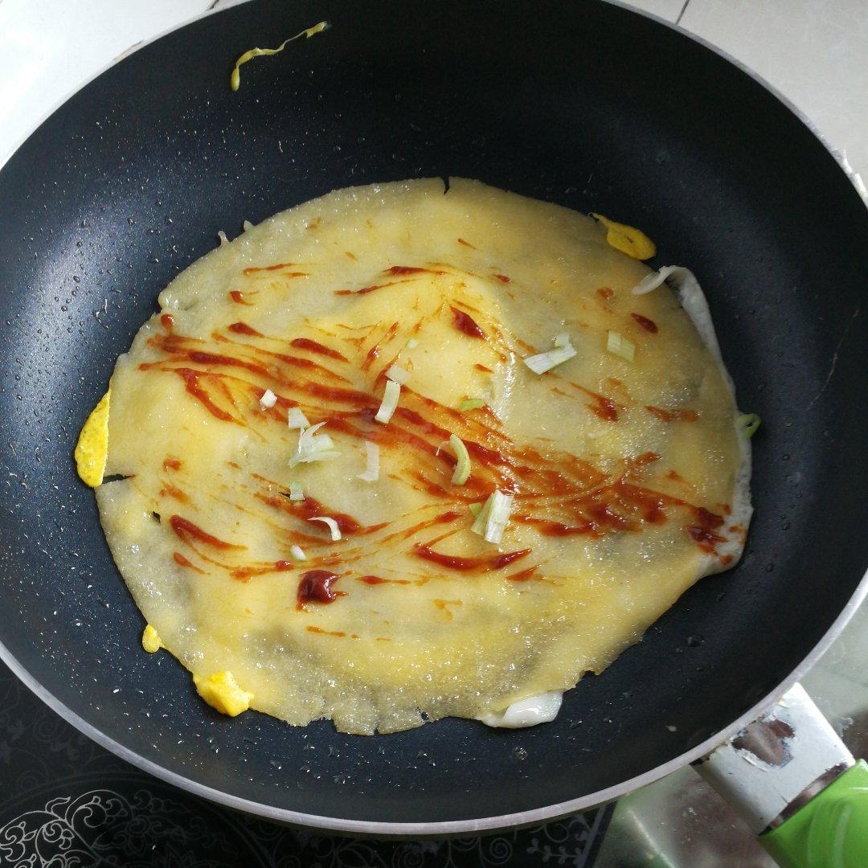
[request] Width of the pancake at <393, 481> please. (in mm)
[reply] 202 mm.
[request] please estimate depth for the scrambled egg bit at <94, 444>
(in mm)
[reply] 424 mm.
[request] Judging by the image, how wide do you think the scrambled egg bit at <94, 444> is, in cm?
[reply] 1.0 cm.
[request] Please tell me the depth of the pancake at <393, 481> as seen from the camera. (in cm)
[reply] 40.9 cm.
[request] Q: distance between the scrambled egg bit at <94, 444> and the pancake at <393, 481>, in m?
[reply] 0.098 m.
